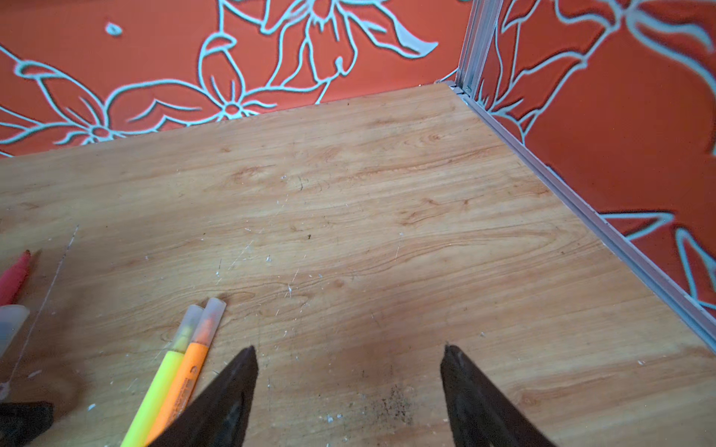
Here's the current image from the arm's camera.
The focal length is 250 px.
Okay, the spot at pixel (x=179, y=411) versus the spot at pixel (x=80, y=162): which one's closer to the camera?
The spot at pixel (x=179, y=411)

Camera-to-spot at pixel (x=436, y=39) range? Give it in centimetres. A rough figure will do.
46 centimetres

How much extra depth does the spot at pixel (x=427, y=105) have over the spot at pixel (x=342, y=150)? Give it in centimetres. A rough figure will do.
6 centimetres

The spot at pixel (x=93, y=412) closer than 11 centimetres to the lens?
No

Is the spot at pixel (x=282, y=21) more than 20 centimetres from where the picture was taken?
Yes

